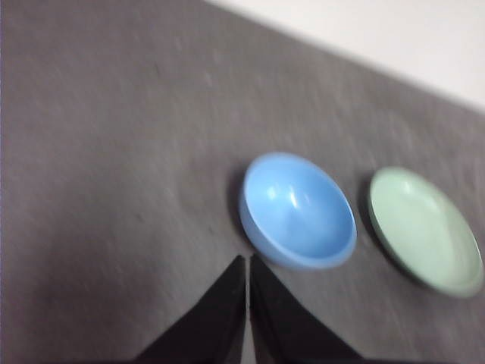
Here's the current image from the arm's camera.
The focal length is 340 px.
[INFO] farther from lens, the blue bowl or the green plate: the green plate
